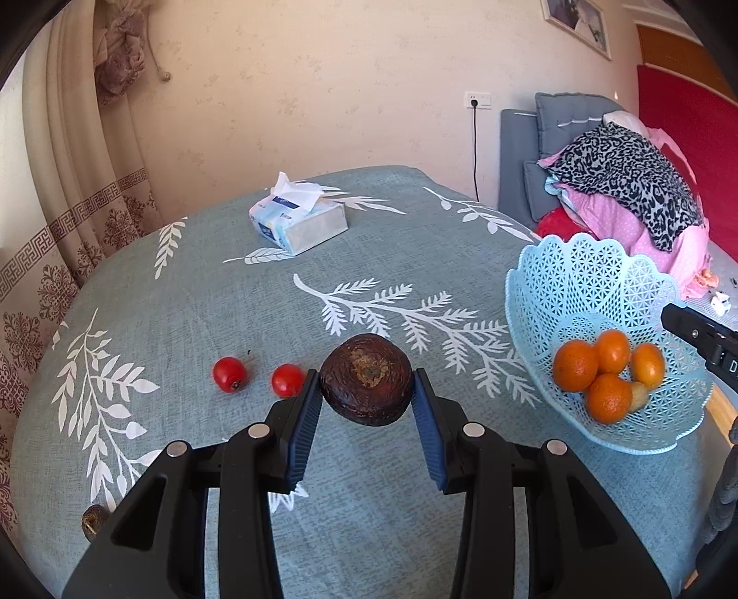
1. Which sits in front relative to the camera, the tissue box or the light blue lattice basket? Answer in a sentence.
Pretty sure it's the light blue lattice basket.
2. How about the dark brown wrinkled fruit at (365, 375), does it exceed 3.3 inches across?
No.
